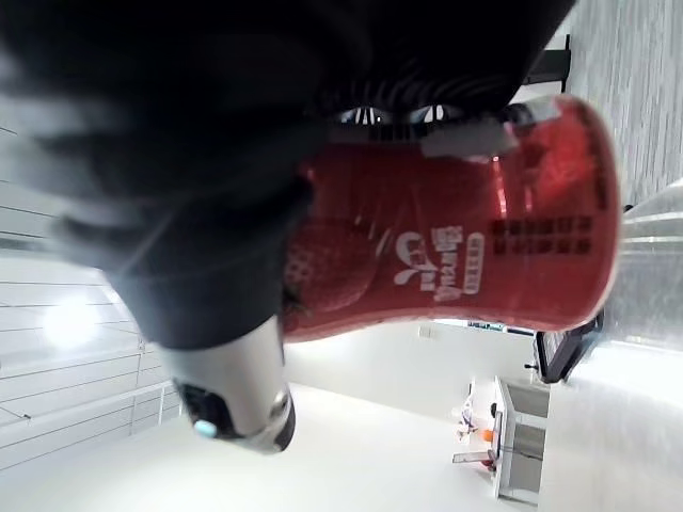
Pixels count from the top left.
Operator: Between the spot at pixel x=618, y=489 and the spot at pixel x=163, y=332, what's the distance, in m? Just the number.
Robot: 0.402
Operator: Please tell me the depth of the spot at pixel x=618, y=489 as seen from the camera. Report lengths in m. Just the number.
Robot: 0.280
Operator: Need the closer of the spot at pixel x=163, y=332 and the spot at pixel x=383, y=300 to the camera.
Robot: spot at pixel x=163, y=332
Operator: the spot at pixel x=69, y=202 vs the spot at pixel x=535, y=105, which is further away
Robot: spot at pixel x=535, y=105
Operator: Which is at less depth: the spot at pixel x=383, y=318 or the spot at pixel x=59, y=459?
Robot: spot at pixel x=383, y=318
